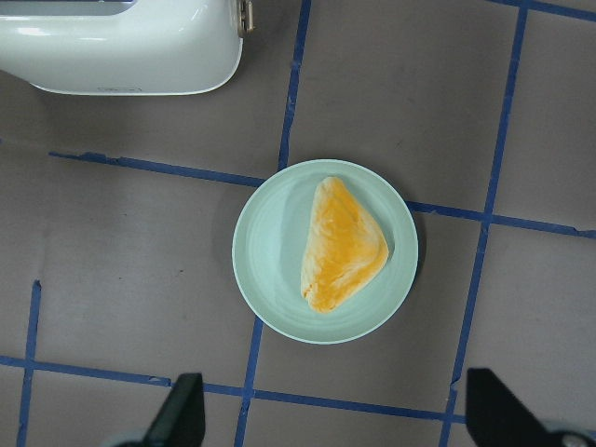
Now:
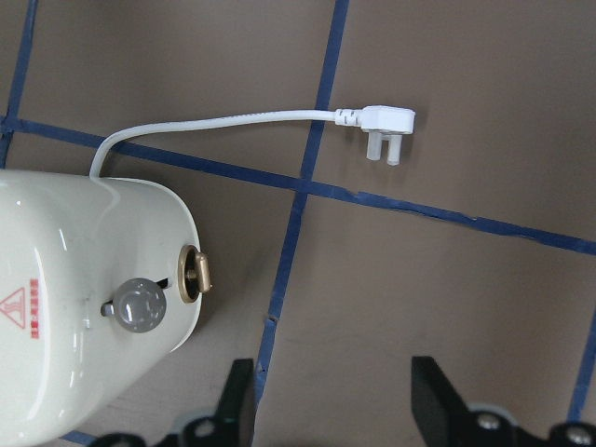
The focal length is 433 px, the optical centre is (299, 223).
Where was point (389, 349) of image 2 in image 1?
[380, 80]
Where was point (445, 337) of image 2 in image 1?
[418, 69]
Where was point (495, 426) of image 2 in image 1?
on the gripper
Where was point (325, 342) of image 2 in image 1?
[335, 78]
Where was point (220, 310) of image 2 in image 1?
[257, 60]
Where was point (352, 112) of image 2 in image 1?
out of view
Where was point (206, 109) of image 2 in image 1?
out of view
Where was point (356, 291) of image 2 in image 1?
[355, 40]
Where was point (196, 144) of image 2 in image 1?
out of view
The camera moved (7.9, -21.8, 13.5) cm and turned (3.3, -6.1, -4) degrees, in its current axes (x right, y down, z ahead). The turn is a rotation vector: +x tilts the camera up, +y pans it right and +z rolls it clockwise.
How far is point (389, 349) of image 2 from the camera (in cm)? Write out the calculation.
Match in image 1: (380, 80)
Lens distortion: small
Corrected for the turn = (380, 80) rotated by (-3.3, 6.1, 4) degrees = (436, 111)
Parallax in y = 111 - 349 = -238 px
Pixels from centre = 111 - 223 = -112 px
Depth = (focal length * move down - pixels from centre * move ahead) / parallax = (433 * (-21.8) - (-112) * 13.5) / (-238) = (-9439.4 - (-1512)) / (-238) = -7927.4 / (-238) = 33.3 cm
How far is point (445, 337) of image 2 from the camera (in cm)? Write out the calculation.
Match in image 1: (418, 69)
Lens distortion: small
Corrected for the turn = (418, 69) rotated by (-3.3, 6.1, 4) degrees = (476, 102)
Parallax in y = 102 - 337 = -235 px
Pixels from centre = 102 - 223 = -121 px
Depth = (focal length * move down - pixels from centre * move ahead) / parallax = (433 * (-21.8) - (-121) * 13.5) / (-235) = (-9439.4 - (-1633.5)) / (-235) = -7805.9 / (-235) = 33.2 cm
